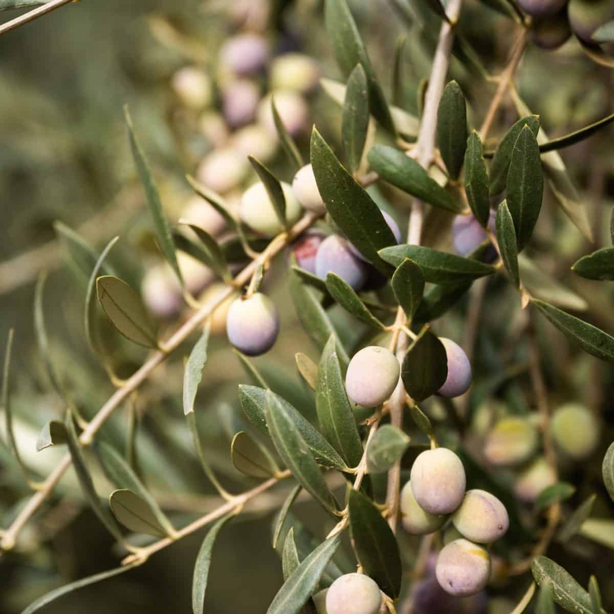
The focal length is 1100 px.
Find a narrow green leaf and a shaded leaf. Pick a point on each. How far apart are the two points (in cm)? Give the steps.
Narrow green leaf: pixel (152, 199), depth ≈ 36.9 cm
Shaded leaf: pixel (375, 544), depth ≈ 28.9 cm
Difference in the image plane ≈ 12.1 cm
Depth difference = 36.9 − 28.9 = 8.0 cm
Distance = √(difference in the image plane² + depth difference²) = √(12.1² + 8.0²) = 14.5 cm
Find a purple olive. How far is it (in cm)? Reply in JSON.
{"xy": [253, 324], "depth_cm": 34.6}
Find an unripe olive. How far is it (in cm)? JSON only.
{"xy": [438, 481], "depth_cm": 29.9}
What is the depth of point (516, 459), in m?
0.42
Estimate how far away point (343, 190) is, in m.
0.31
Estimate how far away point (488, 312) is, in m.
0.49
